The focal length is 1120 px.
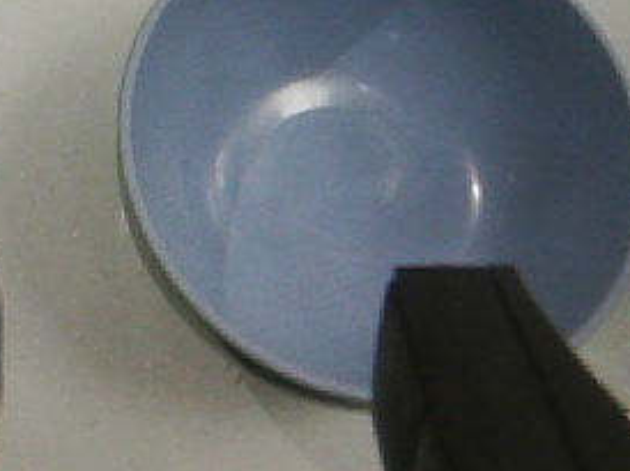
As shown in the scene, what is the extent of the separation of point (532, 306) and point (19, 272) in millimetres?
245

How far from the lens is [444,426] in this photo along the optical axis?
93 millimetres

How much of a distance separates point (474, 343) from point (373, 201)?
232 millimetres

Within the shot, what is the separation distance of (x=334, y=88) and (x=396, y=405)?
0.775 ft

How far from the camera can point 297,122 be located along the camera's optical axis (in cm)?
33.3

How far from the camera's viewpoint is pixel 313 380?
0.851 ft

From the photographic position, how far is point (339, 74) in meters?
0.335

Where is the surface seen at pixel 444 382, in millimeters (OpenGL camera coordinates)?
(11, -12, -98)

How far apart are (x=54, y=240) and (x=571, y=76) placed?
15.4 cm

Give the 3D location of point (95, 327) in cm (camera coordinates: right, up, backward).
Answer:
(-6.4, -2.7, -32.9)

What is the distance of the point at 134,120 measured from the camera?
0.915 ft

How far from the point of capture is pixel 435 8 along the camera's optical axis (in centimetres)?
32.5

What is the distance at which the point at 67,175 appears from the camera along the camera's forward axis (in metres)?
0.338

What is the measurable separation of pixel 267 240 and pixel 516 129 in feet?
0.254

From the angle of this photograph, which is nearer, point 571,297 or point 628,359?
point 571,297

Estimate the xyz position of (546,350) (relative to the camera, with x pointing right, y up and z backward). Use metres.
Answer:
(0.020, -0.010, -0.102)

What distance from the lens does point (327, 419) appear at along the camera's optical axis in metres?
0.334

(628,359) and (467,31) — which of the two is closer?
(467,31)

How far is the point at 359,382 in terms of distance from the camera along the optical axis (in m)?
0.297

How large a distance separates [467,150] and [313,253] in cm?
5.7

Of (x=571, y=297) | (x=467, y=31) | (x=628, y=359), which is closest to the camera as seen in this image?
(x=571, y=297)

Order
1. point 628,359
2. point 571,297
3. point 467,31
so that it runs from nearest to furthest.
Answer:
point 571,297 < point 467,31 < point 628,359
